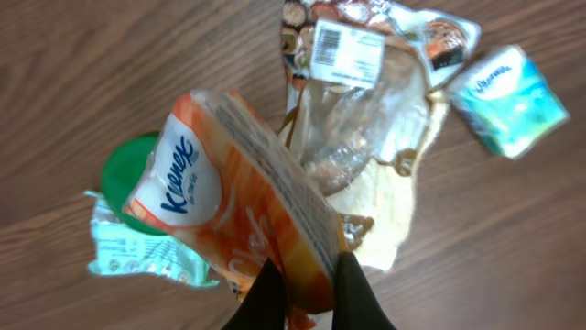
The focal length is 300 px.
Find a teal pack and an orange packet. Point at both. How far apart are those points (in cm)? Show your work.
Teal pack: at (509, 105), depth ≈ 22.3 cm
Orange packet: at (224, 192), depth ≈ 8.9 cm
Offset in the image plane ≈ 19.1 cm
Depth offset = 22.3 − 8.9 = 13.4 cm
Total distance = √(offset in the image plane² + depth offset²) = √(19.1² + 13.4²) = 23.3 cm
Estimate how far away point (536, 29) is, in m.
0.237
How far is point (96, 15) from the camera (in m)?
0.236
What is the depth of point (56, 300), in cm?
30.5
